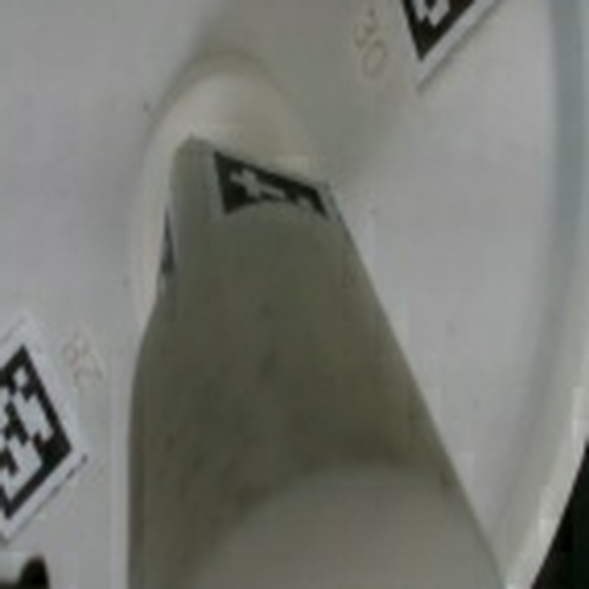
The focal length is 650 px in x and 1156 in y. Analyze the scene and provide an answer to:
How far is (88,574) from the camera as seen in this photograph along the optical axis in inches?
6.75

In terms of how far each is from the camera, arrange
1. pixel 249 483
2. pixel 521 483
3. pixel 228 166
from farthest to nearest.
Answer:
pixel 521 483, pixel 228 166, pixel 249 483

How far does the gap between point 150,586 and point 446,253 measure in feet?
0.397

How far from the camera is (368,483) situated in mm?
61

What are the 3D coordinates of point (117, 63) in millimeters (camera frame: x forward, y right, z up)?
(152, -42, 30)

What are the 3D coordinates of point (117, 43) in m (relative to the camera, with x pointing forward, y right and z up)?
(0.151, -0.041, 0.033)

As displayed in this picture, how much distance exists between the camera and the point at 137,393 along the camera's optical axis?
9.1 centimetres

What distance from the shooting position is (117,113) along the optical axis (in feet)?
0.504

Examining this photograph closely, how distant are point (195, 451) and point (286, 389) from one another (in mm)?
10

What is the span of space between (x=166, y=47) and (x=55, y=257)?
0.040 m

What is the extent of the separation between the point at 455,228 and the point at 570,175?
0.099 ft

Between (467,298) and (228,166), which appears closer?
(228,166)

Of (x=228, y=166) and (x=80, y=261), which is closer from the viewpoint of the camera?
(x=228, y=166)

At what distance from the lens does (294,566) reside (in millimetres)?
61

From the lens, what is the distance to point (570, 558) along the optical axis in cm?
19.5

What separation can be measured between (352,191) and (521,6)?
0.049 m

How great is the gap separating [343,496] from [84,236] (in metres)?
0.113

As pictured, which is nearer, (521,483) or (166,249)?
(166,249)

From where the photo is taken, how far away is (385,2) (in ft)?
0.521

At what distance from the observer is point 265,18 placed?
0.509 ft

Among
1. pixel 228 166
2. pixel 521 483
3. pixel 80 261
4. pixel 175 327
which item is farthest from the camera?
pixel 521 483

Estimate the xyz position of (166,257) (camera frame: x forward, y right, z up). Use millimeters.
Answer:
(103, -20, 3)

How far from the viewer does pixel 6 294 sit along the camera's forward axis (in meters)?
0.157
